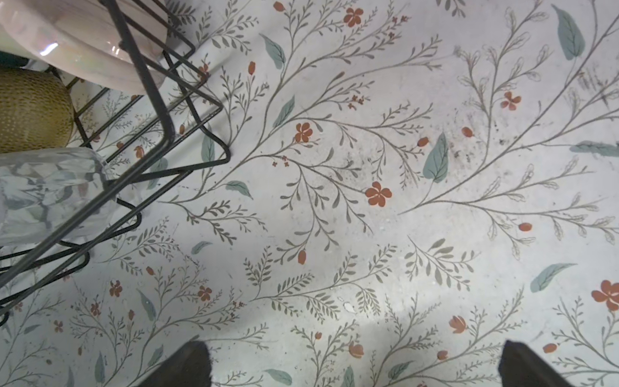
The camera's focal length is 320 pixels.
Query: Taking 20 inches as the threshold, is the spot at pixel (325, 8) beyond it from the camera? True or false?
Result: False
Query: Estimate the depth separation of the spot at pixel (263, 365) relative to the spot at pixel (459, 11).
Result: About 3.4 inches
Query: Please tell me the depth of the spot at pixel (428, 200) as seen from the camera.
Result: About 8.9 inches
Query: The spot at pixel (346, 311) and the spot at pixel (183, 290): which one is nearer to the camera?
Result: The spot at pixel (346, 311)
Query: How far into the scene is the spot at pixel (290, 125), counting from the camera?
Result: About 10.4 inches
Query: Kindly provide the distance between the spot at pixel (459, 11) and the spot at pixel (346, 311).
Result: About 8.8 inches
